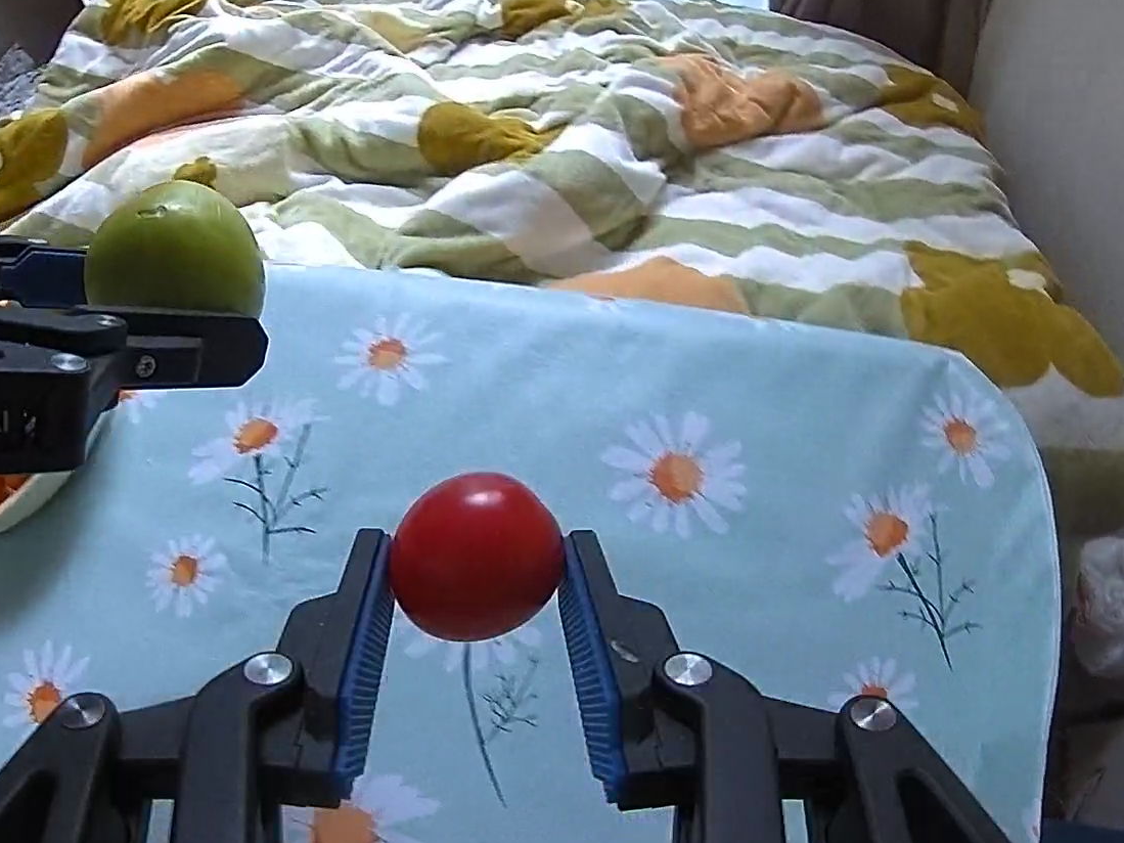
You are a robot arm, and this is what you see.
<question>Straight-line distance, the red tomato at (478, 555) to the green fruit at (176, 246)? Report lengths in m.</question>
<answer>Close to 0.105 m.</answer>
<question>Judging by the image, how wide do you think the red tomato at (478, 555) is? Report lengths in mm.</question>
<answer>It's about 33 mm across.</answer>
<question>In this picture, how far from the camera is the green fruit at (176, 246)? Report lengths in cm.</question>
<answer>The green fruit at (176, 246) sits about 14.2 cm away.</answer>
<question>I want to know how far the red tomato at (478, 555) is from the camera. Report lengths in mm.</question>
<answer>The depth is 108 mm.</answer>
